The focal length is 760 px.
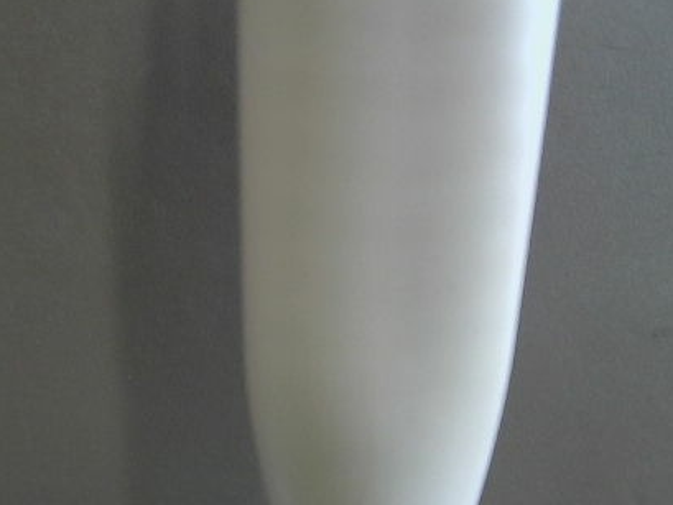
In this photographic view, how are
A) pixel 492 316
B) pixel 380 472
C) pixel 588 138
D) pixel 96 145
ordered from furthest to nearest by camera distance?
1. pixel 588 138
2. pixel 96 145
3. pixel 492 316
4. pixel 380 472

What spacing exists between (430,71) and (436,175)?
0.018 m

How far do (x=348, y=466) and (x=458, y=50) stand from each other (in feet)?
0.251

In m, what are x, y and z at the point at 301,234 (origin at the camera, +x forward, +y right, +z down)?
(0.134, -0.006, -0.003)

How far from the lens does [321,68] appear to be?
0.437 feet

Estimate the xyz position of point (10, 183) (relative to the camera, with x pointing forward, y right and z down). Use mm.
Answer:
(206, -90, -19)

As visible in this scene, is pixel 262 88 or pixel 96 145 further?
pixel 96 145

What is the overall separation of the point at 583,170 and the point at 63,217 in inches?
6.00

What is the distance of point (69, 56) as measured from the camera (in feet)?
0.665

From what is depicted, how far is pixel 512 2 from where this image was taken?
0.156 metres

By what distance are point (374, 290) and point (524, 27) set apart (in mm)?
72

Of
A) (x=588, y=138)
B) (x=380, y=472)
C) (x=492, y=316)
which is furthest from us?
(x=588, y=138)

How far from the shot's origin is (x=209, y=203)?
21.7 cm

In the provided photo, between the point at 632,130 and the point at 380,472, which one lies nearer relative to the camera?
the point at 380,472

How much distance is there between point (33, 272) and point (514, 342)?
0.479ft

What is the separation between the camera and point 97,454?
0.226 meters

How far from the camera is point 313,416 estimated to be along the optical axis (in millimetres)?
132

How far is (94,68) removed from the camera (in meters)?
0.204

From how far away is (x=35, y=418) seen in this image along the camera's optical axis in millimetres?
221

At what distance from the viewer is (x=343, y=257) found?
0.132m

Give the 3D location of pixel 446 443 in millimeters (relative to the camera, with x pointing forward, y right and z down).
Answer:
(137, 20, 34)

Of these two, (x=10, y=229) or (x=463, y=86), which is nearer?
(x=463, y=86)

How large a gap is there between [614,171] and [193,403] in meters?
0.145
